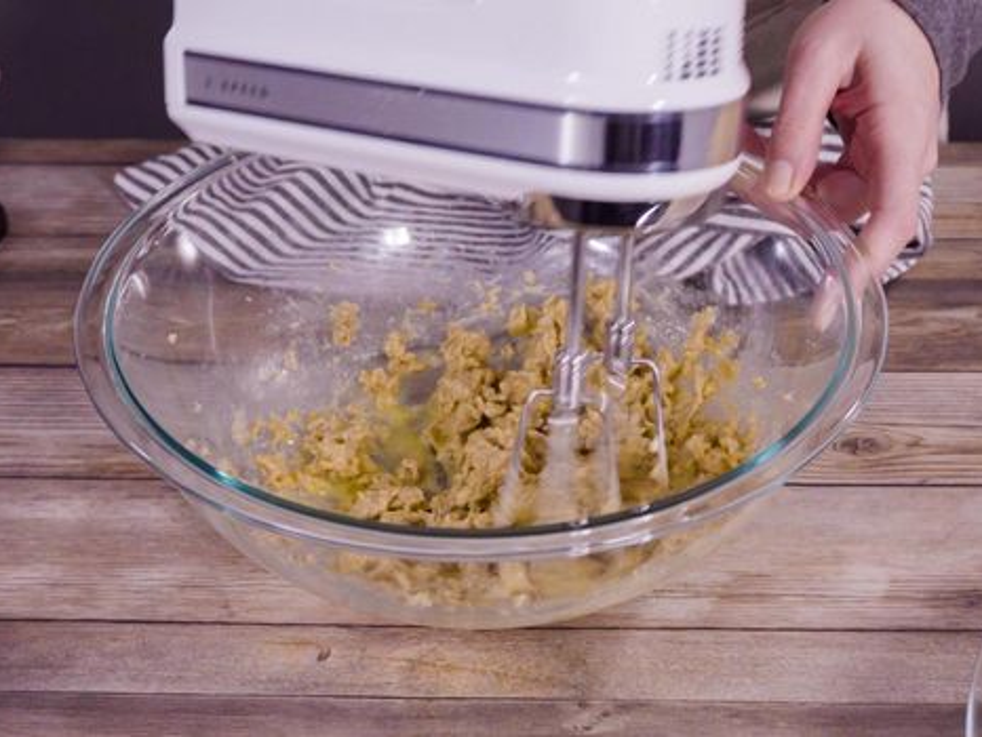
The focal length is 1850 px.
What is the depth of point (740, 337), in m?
0.693
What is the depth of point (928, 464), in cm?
71.2
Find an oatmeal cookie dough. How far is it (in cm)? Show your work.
Pixel: (485, 420)
Edge pixels: (258, 457), (734, 377)
Apparent size = √((734 − 258)² + (457 − 377)²) = 483 px
Actual size ≈ 17.9 cm
Distance from the camera = focal length × actual size ÷ apparent size = 1850 × 17.9 ÷ 483 = 68.6 cm
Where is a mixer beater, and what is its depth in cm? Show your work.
Pixel: (576, 396)
Edge pixels: (561, 519), (626, 232)
Apparent size = √((626 − 561)² + (519 − 232)²) = 294 px
Actual size ≈ 10.1 cm
Distance from the camera = focal length × actual size ÷ apparent size = 1850 × 10.1 ÷ 294 = 63.6 cm
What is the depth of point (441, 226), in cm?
74.5
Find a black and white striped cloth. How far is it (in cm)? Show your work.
Pixel: (452, 224)
Edge pixels: (123, 192), (919, 255)
Apparent size = √((919 − 123)² + (255 − 192)²) = 798 px
Actual size ≈ 31.4 cm
Distance from the camera = focal length × actual size ÷ apparent size = 1850 × 31.4 ÷ 798 = 72.8 cm
